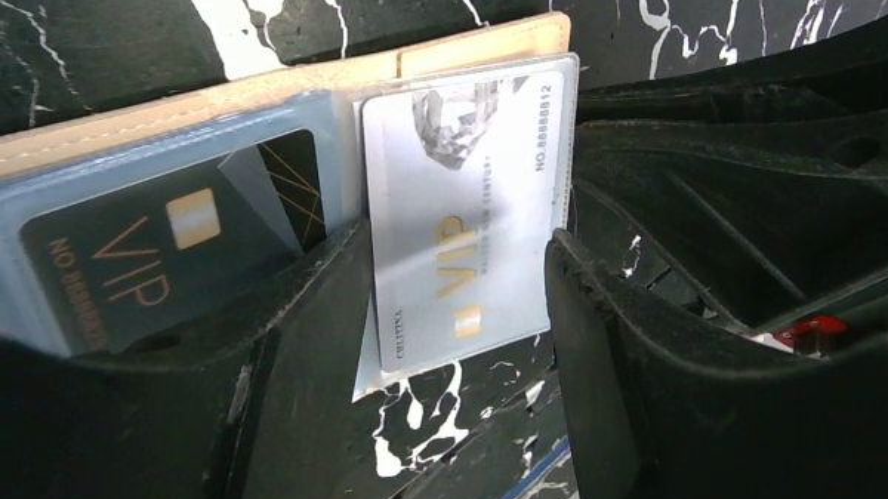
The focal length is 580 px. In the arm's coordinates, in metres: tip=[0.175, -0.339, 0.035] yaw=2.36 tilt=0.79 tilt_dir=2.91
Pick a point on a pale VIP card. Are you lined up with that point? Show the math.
Pale VIP card: pixel (462, 156)
Going straight down, the gripper lands at: (436, 227)
Error right in the image ≈ 0.008 m
Error up in the image ≈ 0.019 m
Image right, in the arm's axes = (cos(yaw), sin(yaw)) = (cos(2.36), sin(2.36)) = (-0.710, 0.704)
Image up, in the arm's axes = (-sin(yaw), cos(yaw)) = (-0.704, -0.710)
Move = error right × image right + error up × image up = 0.008 × (-0.710, 0.704) + 0.019 × (-0.704, -0.710) = (-0.019, -0.008) m
Goal = tip + move = (0.175, -0.339) + (-0.019, -0.008) = (0.156, -0.347) m
Length of the move = √((-0.019)² + (-0.008)²) = 0.021 m
Lined up (within 0.02 m)? 0.021 ≥ 0.02, so no
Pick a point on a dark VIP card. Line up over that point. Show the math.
Dark VIP card: pixel (136, 259)
Going straight down, the gripper lands at: (436, 227)
Error right in the image ≈ -0.068 m
Error up in the image ≈ 0.020 m, after correcting for the viewing angle (in raw pixels, the point is below the landing spot)
Image right, in the arm's axes = (cos(yaw), sin(yaw)) = (cos(2.36), sin(2.36)) = (-0.710, 0.704)
Image up, in the arm's axes = (-sin(yaw), cos(yaw)) = (-0.704, -0.710)
Move = error right × image right + error up × image up = -0.068 × (-0.710, 0.704) + 0.020 × (-0.704, -0.710) = (0.034, -0.062) m
Goal = tip + move = (0.175, -0.339) + (0.034, -0.062) = (0.209, -0.401) m
Length of the move = √(0.034² + (-0.062)²) = 0.071 m
Lined up before moving (within 0.02 m)? 0.071 ≥ 0.02, so no
